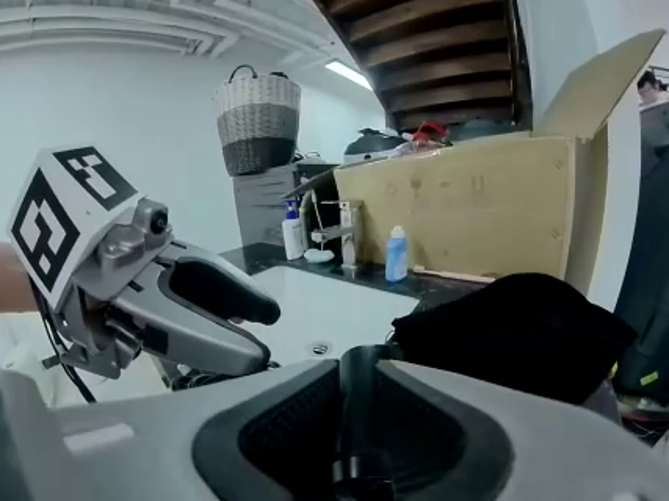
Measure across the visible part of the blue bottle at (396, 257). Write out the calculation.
Actual size ≈ 11.5 cm
Endpoints: (396, 226), (396, 281)
Size in pixels = 281 - 226 = 55 px
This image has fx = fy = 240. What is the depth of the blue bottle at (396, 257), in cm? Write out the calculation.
Distance from the camera = focal length * actual size / size in pixels = 240 * 11.5 / 55 = 50.2 cm
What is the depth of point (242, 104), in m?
0.846
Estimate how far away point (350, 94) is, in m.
3.296
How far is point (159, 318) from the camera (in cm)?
10.9
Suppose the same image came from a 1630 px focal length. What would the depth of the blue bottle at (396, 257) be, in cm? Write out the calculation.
Distance from the camera = focal length * actual size / size in pixels = 1630 * 11.5 / 55 = 340.8 cm
